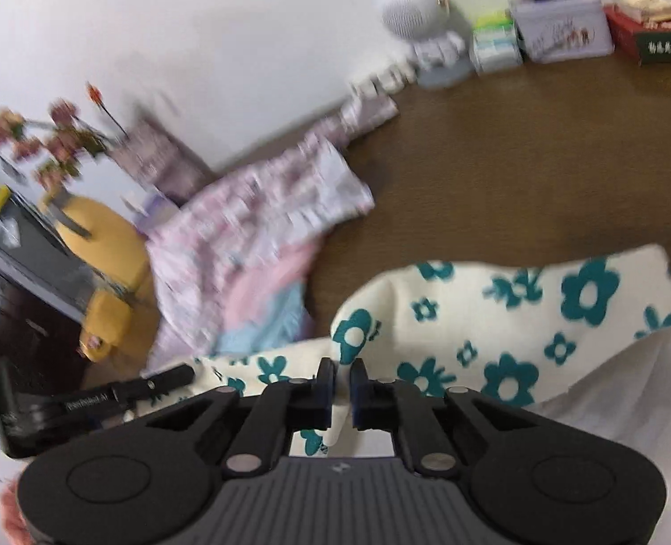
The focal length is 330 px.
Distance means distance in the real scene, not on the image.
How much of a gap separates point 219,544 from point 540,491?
5.4 cm

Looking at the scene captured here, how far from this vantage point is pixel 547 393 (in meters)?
0.114

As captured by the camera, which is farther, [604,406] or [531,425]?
[604,406]

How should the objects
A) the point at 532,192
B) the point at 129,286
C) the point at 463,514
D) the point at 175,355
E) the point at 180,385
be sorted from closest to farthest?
1. the point at 463,514
2. the point at 532,192
3. the point at 180,385
4. the point at 175,355
5. the point at 129,286

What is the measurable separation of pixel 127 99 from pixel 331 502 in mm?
893

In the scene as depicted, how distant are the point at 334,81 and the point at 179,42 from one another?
304 mm

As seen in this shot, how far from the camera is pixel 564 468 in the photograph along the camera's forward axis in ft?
0.144

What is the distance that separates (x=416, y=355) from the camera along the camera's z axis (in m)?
0.150

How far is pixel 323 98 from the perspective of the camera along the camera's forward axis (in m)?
0.497

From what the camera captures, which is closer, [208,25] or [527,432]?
[527,432]

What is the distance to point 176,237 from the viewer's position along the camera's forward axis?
35.4 cm

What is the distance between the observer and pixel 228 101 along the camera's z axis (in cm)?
56.0

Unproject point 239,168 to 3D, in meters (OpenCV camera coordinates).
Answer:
(-0.189, -0.206, 0.615)

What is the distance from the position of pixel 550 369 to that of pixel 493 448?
89mm

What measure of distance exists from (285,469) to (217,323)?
267 mm

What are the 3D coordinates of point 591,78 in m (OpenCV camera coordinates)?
(0.226, -0.177, 0.190)

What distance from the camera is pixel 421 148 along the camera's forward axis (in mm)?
279

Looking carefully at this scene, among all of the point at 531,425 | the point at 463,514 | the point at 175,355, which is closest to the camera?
the point at 463,514

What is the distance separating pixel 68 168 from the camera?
59.9cm

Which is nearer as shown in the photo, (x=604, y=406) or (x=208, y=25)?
(x=604, y=406)

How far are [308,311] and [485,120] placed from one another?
0.222 m

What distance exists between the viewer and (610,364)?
103 millimetres

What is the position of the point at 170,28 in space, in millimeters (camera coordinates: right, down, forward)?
(-294, -436, 415)
